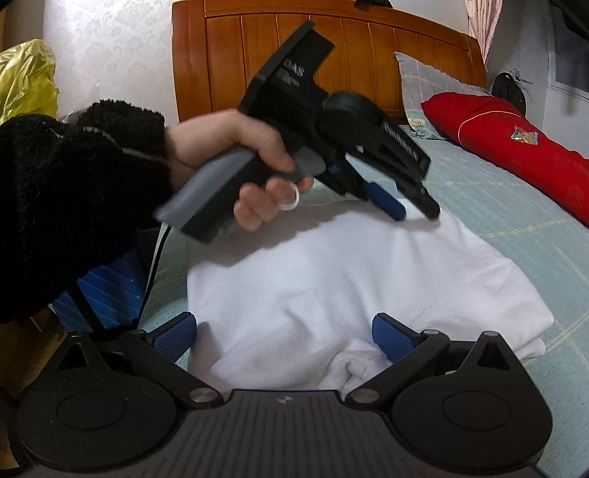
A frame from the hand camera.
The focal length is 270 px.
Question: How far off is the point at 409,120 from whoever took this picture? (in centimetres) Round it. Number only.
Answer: 89

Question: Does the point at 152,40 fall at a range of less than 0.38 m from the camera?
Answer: No

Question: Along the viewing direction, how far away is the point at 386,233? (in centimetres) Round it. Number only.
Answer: 22

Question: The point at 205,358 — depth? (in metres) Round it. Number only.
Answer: 0.14

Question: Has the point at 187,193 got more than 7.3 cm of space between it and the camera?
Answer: Yes

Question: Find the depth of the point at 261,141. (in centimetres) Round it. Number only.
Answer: 17

